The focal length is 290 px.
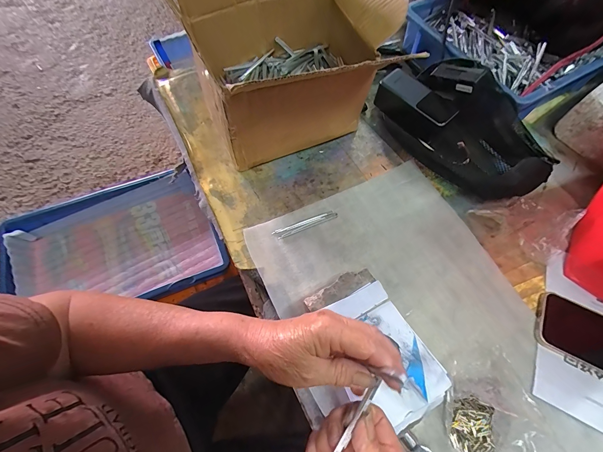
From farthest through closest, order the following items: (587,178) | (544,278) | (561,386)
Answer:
(587,178) → (544,278) → (561,386)

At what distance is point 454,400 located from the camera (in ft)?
1.057

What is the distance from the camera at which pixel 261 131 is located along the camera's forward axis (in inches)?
15.35

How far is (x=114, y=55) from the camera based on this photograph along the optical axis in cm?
118.2

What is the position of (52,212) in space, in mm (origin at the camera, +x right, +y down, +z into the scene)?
(-533, -30, 626)

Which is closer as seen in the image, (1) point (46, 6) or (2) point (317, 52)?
(2) point (317, 52)

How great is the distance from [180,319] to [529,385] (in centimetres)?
39.6

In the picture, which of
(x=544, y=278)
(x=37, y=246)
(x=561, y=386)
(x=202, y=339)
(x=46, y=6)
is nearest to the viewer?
(x=202, y=339)

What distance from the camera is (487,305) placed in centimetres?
38.3

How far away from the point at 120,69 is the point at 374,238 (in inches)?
52.91

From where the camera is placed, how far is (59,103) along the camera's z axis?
109.3 cm

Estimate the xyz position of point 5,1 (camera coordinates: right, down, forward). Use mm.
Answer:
(-1180, -895, 1164)

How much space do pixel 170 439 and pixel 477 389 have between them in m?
0.339

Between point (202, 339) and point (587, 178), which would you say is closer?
point (202, 339)

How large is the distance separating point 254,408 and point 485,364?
2.030 feet

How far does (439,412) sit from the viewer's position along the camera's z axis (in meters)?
0.325

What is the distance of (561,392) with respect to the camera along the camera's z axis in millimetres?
340

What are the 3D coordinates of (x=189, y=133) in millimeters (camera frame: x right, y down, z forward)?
(-186, -155, 488)

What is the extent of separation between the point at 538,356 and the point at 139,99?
1379mm

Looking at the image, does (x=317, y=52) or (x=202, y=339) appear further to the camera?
(x=317, y=52)

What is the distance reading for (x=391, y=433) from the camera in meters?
0.237

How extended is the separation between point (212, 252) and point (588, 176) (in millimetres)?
708

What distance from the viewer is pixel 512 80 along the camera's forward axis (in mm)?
478
